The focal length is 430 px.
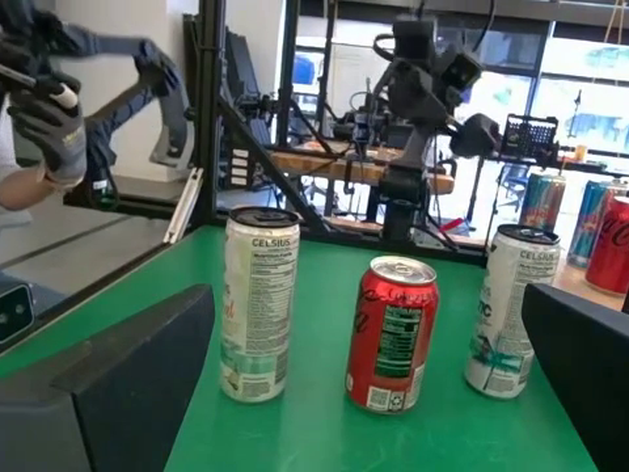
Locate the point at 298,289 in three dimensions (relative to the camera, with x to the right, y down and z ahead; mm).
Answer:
(-23, 77, 620)

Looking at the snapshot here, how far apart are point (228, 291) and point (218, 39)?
1.893 ft

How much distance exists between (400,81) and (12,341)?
520 millimetres

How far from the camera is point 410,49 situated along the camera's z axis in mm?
561

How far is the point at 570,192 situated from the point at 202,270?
0.581 metres

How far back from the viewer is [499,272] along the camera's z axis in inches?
14.46

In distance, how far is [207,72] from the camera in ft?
2.534

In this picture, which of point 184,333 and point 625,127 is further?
point 625,127

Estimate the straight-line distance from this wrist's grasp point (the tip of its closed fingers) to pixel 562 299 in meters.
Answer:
0.042

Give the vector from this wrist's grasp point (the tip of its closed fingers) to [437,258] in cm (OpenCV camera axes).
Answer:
(21.9, 2.5, 69.9)

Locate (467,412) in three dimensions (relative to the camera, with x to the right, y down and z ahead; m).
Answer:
(0.141, 0.162, 0.383)

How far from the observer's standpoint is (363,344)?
1.159 feet

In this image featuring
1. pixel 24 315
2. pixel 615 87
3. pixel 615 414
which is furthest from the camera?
pixel 615 87

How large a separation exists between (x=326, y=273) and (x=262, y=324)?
0.350m

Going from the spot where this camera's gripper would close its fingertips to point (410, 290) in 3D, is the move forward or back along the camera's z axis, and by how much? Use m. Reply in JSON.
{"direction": "forward", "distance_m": 0.221}

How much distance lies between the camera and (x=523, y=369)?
391 millimetres

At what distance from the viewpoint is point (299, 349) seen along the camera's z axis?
0.464 metres

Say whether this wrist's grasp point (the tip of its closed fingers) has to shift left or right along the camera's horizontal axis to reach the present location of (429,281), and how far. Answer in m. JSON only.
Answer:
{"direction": "right", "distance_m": 0.074}

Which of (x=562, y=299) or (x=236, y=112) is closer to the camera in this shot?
(x=562, y=299)

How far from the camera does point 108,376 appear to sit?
6.5cm

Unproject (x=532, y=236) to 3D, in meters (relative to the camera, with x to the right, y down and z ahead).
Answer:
(0.193, 0.001, 0.364)

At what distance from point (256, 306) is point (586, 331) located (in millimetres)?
275

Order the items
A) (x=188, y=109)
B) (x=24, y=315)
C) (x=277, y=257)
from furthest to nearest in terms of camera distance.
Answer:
(x=188, y=109) > (x=24, y=315) > (x=277, y=257)

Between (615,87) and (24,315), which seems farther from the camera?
(615,87)

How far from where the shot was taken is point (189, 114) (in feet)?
2.649

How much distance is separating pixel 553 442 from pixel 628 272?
29.4cm

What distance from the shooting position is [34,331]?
467 mm
